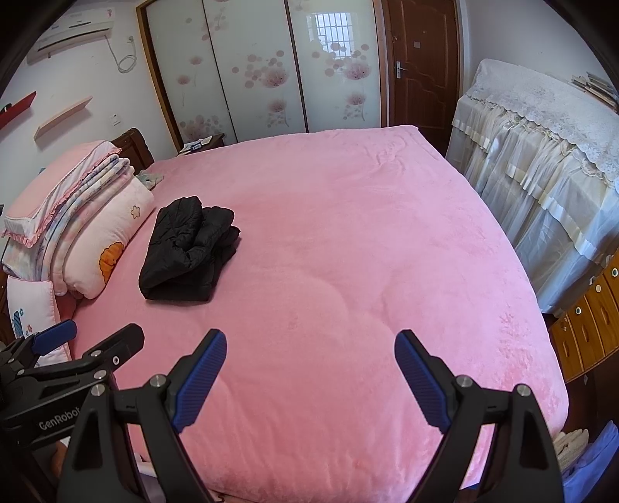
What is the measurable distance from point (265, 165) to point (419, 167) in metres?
0.713

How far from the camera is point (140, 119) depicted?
145.6 centimetres

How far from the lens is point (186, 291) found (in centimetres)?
53.5

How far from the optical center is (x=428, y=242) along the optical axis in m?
0.594

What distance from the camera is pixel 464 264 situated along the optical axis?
0.528 m

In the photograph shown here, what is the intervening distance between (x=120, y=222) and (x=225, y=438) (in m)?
0.866

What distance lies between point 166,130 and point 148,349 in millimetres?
2337

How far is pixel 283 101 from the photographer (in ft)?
6.009

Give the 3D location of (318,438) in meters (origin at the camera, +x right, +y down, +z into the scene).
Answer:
(0.016, 0.294, 0.326)

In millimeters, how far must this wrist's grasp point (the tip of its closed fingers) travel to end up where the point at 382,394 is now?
332

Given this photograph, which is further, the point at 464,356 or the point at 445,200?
the point at 445,200

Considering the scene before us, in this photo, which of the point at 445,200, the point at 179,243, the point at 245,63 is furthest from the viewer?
the point at 245,63

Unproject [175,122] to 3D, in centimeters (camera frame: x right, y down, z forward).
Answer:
(-140.6, -149.0, 190.7)

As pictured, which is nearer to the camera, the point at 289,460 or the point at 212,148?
the point at 289,460

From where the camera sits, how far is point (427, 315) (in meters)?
0.457

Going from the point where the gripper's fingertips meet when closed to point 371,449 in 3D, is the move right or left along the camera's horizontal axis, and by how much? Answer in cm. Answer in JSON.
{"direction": "right", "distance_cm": 10.3}

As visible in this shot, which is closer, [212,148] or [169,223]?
[169,223]

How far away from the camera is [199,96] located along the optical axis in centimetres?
173.6

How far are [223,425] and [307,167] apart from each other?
97.6cm

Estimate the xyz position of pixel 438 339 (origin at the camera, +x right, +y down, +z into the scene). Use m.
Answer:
(0.263, 0.153, 0.418)

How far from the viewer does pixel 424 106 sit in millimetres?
2319

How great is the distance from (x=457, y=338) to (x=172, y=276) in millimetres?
637

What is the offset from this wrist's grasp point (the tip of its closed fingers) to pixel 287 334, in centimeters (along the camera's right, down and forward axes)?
(-4.5, 10.7, 34.3)

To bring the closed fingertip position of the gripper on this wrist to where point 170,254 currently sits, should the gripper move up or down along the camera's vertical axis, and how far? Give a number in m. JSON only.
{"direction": "up", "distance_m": 0.056}

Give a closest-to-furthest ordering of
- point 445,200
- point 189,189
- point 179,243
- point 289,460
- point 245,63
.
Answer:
point 289,460 < point 179,243 < point 445,200 < point 189,189 < point 245,63

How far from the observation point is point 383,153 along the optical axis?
3.345 ft

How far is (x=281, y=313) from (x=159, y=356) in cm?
32.2
